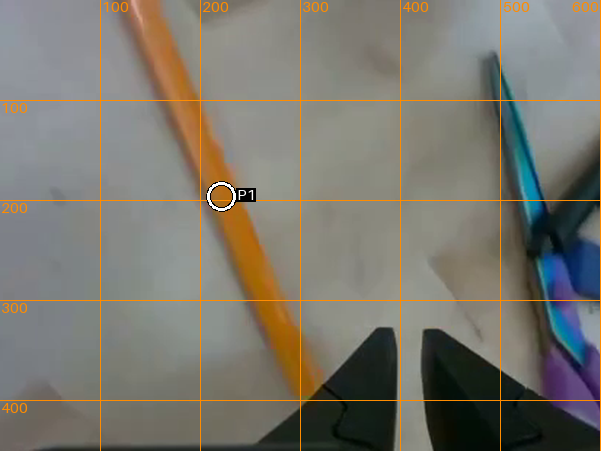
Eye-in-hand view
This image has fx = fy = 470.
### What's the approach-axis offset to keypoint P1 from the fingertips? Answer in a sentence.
The fingertips would draw even with keypoint P1 after a forward move of 1.9 centimeters.

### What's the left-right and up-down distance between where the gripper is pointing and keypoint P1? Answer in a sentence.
To point right at keypoint P1, I need to shift 4.6 centimeters left and 3.2 centimeters up.

